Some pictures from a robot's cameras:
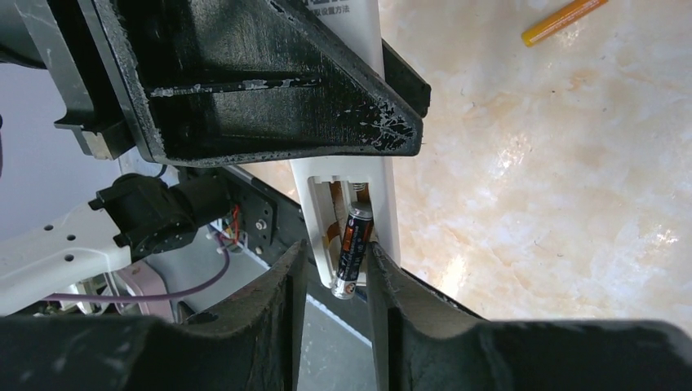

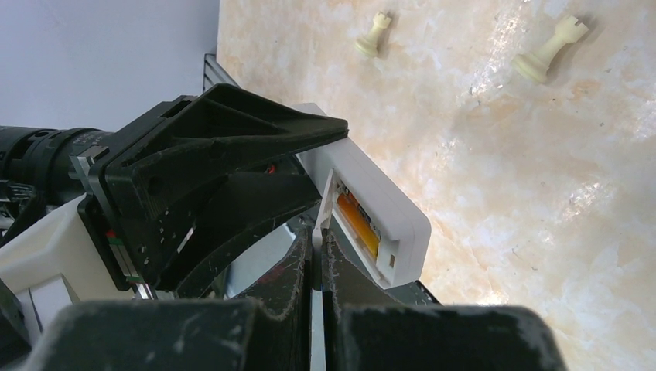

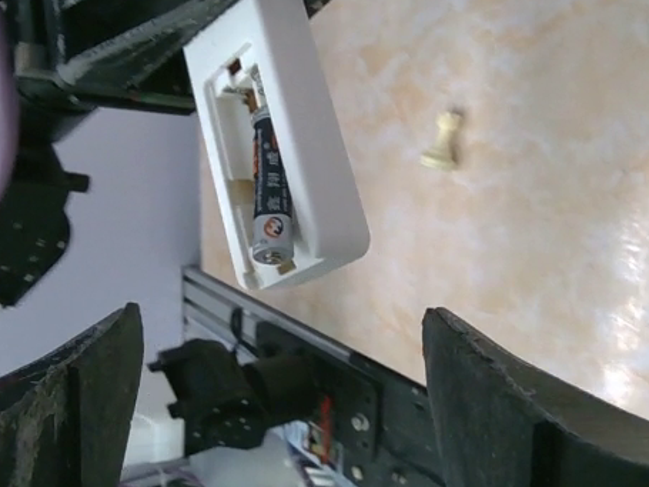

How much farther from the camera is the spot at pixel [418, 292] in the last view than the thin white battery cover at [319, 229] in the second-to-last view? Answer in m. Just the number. 0.33
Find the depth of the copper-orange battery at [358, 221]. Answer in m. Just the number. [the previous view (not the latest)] 0.16
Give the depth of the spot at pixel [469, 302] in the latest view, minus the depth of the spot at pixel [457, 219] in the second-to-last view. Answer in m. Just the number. 0.14
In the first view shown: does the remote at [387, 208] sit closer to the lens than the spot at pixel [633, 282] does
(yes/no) Yes
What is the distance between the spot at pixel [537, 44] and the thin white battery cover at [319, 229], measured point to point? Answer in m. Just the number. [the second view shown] 0.19
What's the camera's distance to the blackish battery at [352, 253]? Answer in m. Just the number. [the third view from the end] 0.15
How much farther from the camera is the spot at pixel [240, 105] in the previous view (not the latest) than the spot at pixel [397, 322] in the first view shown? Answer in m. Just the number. 0.12
